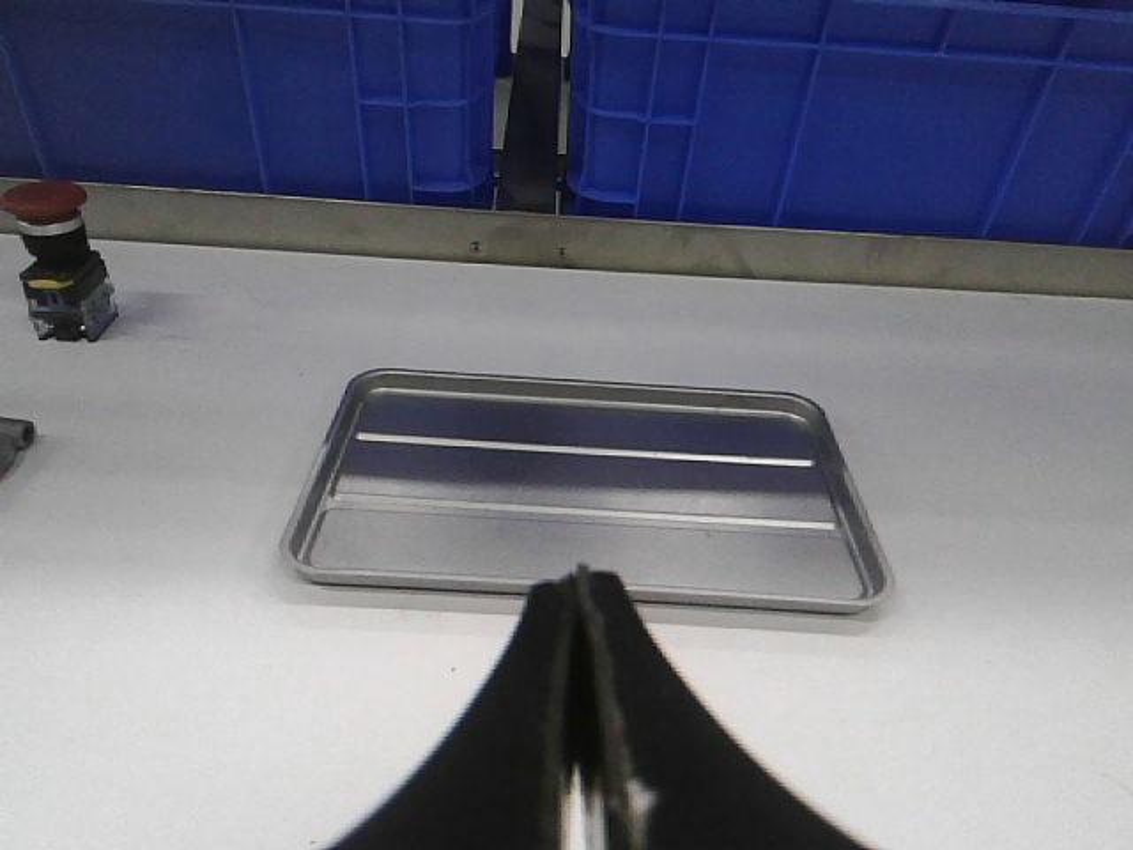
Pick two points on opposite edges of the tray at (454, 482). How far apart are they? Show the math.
Actual size ≈ 23.9 cm
Edge pixels: (312, 474), (862, 507)
Size in pixels = √((862 - 312)² + (507 - 474)²) = 551 px
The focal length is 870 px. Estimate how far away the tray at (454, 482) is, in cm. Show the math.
Distance from the camera = focal length × actual size / size in pixels = 870 × 23.9 / 551 = 37.7 cm
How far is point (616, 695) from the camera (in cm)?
8.3
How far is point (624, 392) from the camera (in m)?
0.445
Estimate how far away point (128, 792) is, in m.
0.261
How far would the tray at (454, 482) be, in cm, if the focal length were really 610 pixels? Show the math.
Distance from the camera = focal length × actual size / size in pixels = 610 × 23.9 / 551 = 26.5 cm
